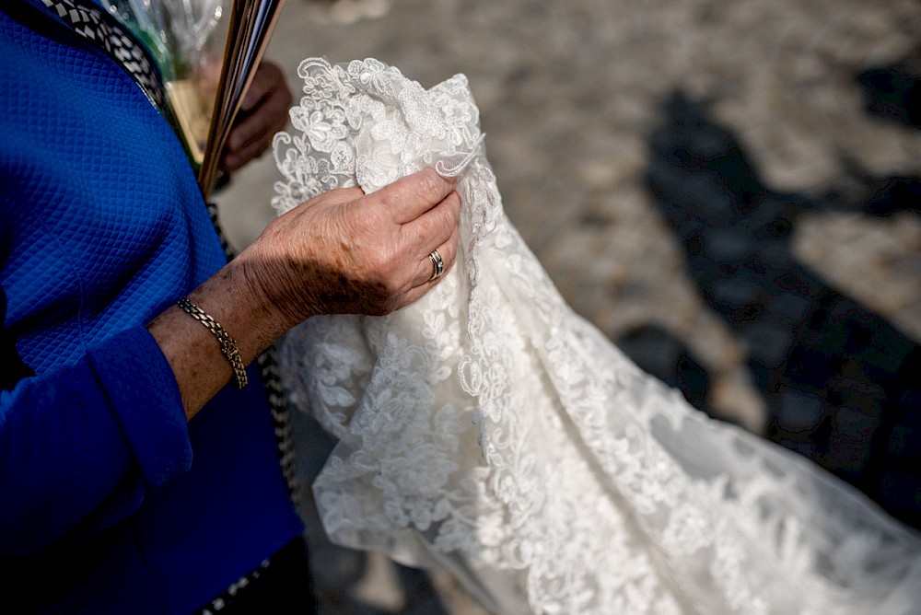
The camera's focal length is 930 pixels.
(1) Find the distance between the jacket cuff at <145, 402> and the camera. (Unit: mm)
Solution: 698 millimeters
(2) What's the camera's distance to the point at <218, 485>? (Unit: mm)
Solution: 883 millimeters
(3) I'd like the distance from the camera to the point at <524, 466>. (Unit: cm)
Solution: 97.8 centimeters
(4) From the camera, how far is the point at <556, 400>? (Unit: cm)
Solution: 103.5 centimeters
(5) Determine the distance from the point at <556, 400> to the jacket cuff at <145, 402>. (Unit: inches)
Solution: 19.0 inches
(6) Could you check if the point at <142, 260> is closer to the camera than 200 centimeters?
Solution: yes
